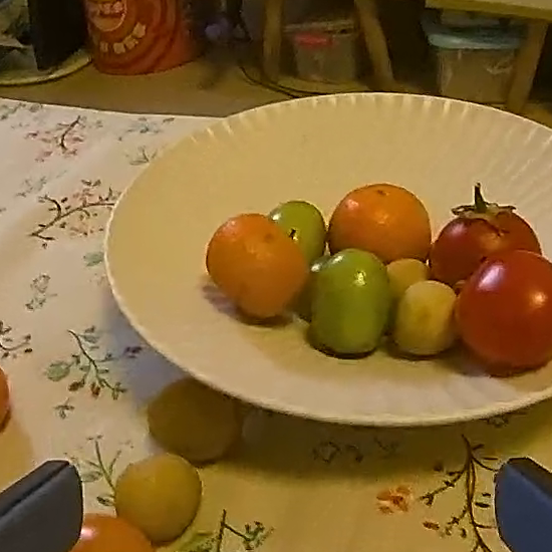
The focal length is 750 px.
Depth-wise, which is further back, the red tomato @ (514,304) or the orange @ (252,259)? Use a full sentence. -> For the red tomato @ (514,304) versus the orange @ (252,259), the deeper object is the orange.
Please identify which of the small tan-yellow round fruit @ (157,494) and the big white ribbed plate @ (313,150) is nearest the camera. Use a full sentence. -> Out of the small tan-yellow round fruit @ (157,494) and the big white ribbed plate @ (313,150), closest to the camera is the small tan-yellow round fruit.
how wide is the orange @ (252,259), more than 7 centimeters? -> nope
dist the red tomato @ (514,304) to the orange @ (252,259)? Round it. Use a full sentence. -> The red tomato @ (514,304) and the orange @ (252,259) sit about 9 centimeters from each other.
